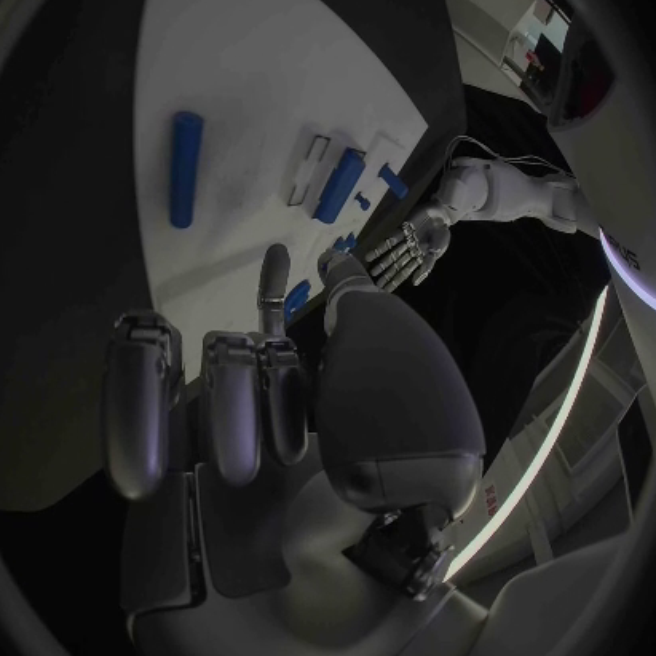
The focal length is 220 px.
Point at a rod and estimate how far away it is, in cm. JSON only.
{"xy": [185, 166], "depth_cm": 8.1}
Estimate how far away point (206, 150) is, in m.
0.096
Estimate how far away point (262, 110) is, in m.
0.100
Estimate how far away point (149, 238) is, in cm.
10.5
